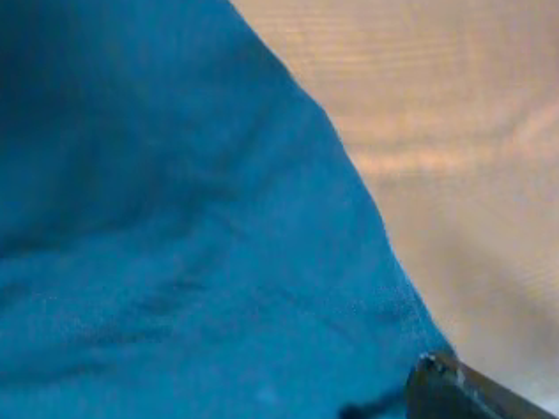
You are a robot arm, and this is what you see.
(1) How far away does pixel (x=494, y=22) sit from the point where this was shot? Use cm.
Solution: 45.8 cm
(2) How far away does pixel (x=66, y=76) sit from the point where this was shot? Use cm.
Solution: 25.3 cm
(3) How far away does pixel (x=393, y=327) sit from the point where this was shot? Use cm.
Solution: 34.3 cm
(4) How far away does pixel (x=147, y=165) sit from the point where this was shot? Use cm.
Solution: 26.1 cm
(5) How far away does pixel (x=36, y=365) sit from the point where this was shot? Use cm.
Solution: 22.3 cm
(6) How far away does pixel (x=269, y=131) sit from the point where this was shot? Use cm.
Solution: 30.1 cm
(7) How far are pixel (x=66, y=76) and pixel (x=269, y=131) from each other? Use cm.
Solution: 10.7 cm
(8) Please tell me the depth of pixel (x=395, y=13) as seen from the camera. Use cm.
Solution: 40.2 cm
